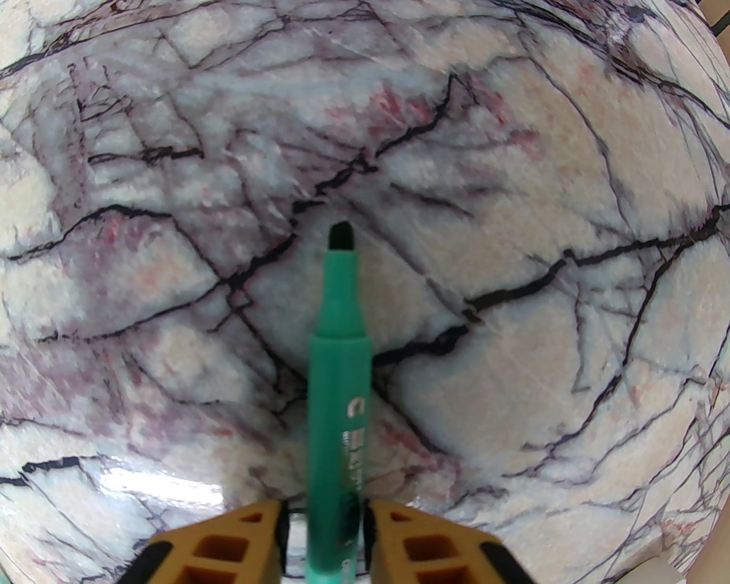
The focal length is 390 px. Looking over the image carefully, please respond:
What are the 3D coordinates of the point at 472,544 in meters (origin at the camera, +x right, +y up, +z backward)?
(0.029, -0.050, -0.060)

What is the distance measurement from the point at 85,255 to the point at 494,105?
0.421ft

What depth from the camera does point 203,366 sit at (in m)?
0.096

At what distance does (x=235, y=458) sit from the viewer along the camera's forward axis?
98mm

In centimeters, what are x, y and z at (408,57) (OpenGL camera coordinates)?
(2.3, 7.0, -9.4)

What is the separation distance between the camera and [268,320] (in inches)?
3.80

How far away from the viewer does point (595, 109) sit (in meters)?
0.098

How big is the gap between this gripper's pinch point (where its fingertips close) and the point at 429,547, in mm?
31

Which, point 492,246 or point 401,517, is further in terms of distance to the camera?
point 492,246

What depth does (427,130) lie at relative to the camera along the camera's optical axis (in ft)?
0.314

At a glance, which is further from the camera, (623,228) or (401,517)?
(623,228)

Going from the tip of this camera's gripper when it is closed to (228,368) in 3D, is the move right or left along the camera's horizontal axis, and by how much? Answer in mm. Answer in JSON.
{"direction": "left", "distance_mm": 28}

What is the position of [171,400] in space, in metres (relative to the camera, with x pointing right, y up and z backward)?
(-0.043, -0.029, -0.096)

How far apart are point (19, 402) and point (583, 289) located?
19.2 cm

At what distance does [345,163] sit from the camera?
0.313ft

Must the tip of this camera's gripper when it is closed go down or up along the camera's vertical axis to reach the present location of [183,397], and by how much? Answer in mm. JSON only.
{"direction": "up", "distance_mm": 21}

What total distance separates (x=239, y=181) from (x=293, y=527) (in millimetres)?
101

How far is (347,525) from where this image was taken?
0.283 ft

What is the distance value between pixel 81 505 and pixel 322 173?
5.38 inches

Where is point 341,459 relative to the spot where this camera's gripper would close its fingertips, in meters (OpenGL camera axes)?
(0.001, 0.010, 0.005)

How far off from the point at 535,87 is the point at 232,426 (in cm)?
14.0

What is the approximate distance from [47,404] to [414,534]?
114 mm

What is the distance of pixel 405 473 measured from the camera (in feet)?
0.330

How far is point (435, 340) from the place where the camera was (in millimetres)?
99
